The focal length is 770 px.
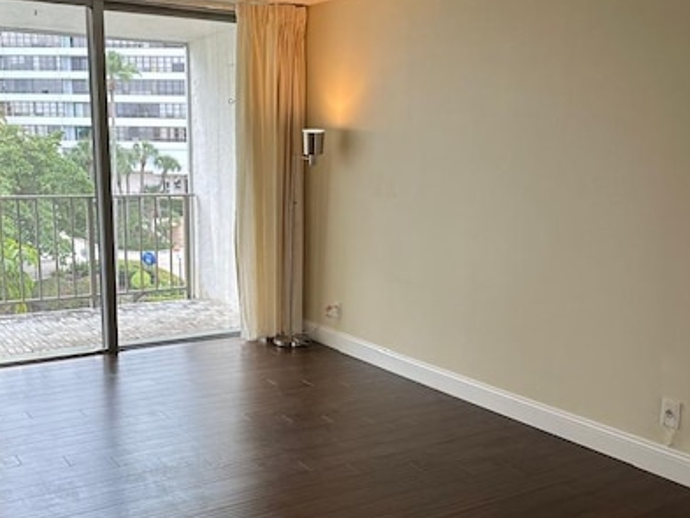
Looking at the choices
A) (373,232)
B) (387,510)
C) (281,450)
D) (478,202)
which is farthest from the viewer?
(373,232)

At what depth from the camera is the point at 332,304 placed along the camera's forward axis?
220 inches

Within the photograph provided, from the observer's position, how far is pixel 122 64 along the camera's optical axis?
5.63m

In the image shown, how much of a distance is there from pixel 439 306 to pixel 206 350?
68.3 inches

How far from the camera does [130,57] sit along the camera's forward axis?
18.8 feet

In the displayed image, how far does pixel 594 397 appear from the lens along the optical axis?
3738 mm

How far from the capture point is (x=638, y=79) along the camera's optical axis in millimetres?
3474

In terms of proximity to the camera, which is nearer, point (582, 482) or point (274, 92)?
point (582, 482)

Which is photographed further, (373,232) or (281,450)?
(373,232)

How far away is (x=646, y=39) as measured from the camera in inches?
135

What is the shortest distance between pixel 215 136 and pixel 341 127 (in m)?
1.47

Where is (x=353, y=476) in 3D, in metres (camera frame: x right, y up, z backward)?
(0.04, -0.94, -3.30)

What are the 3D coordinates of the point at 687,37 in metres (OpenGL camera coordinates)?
(1.35, 0.87, -3.28)

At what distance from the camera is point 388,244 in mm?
4985

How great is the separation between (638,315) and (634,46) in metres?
1.15

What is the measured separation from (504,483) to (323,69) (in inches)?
127

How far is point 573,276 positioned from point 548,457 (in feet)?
2.82

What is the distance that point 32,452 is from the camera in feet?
11.2

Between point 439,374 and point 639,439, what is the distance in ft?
4.31

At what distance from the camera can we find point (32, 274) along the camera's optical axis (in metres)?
5.77

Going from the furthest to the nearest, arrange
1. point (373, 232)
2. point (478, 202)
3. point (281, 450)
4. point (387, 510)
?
1. point (373, 232)
2. point (478, 202)
3. point (281, 450)
4. point (387, 510)

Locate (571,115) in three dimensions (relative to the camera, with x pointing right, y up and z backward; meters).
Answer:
(1.04, 0.66, -3.76)
